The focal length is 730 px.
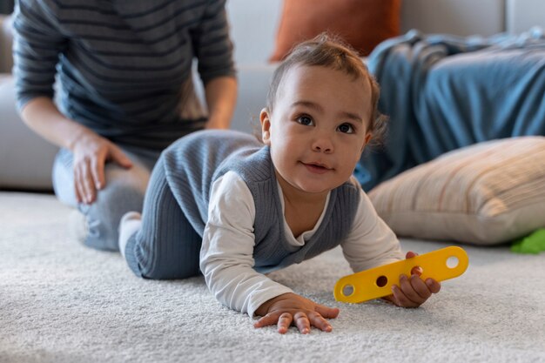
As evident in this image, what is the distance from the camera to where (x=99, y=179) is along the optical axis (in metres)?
1.36

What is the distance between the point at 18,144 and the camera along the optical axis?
2168 millimetres

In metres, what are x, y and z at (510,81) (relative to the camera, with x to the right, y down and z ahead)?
(0.54, -0.23, 1.67)

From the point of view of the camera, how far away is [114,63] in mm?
1401

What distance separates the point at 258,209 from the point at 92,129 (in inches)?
28.6

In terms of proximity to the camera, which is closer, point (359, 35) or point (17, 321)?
point (17, 321)

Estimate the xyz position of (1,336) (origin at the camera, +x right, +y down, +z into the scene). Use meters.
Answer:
(-0.29, 0.17, 0.79)

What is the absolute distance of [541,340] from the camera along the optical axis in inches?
31.4

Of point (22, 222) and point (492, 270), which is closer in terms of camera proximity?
point (492, 270)

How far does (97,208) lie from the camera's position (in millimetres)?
1378

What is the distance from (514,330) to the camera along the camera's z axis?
84 centimetres

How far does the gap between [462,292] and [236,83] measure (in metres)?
0.76

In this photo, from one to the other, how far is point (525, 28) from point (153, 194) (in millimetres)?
1460

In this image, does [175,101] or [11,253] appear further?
[175,101]

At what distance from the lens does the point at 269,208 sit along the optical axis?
93 cm

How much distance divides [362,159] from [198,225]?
811mm

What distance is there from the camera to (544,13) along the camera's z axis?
2104 mm

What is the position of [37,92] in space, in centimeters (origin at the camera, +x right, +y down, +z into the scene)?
(-47, -18, 146)

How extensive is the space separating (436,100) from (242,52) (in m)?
0.95

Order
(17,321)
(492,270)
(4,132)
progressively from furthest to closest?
(4,132), (492,270), (17,321)

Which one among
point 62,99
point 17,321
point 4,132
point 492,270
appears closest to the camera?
point 17,321

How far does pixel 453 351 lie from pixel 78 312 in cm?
45

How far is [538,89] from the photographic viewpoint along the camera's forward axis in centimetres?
162
